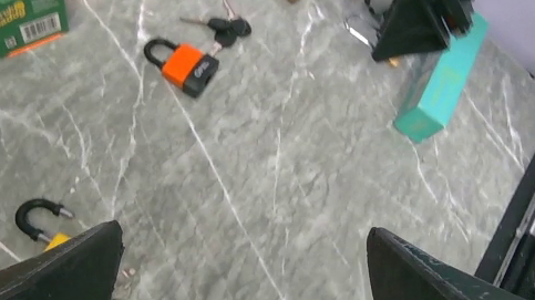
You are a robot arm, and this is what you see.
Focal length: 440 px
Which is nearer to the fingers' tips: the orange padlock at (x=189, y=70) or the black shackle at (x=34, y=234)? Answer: The black shackle sits closer.
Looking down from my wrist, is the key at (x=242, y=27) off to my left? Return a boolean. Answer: true
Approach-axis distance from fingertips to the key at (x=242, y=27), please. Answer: Something like 0.354m.
